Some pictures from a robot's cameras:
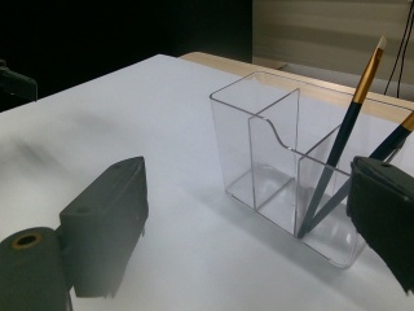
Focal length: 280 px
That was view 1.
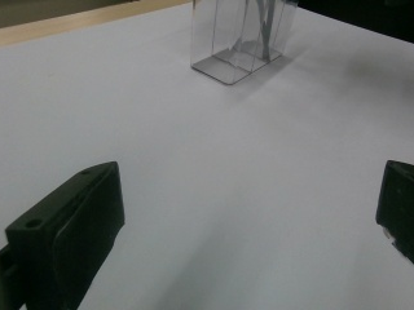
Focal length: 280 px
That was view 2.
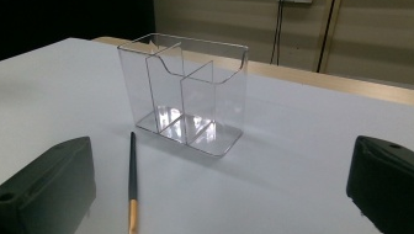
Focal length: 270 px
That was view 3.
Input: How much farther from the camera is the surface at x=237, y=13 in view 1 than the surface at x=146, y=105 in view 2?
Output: 40.5 in
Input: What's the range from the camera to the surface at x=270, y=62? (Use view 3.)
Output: 62.8 in
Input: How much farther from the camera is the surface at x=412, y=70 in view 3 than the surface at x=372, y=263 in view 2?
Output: 44.8 in
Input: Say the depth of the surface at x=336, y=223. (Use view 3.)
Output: 8.3 in
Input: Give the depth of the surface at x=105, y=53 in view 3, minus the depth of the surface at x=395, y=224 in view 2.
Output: 19.4 in
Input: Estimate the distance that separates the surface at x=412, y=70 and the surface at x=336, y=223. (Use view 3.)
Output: 56.2 in
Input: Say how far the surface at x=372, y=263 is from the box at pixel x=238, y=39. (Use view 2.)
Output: 8.5 in
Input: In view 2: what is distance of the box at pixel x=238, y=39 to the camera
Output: 10.5 in
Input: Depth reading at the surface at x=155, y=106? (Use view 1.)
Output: 17.5 in
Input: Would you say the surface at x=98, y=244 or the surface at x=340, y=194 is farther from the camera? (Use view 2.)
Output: The surface at x=340, y=194
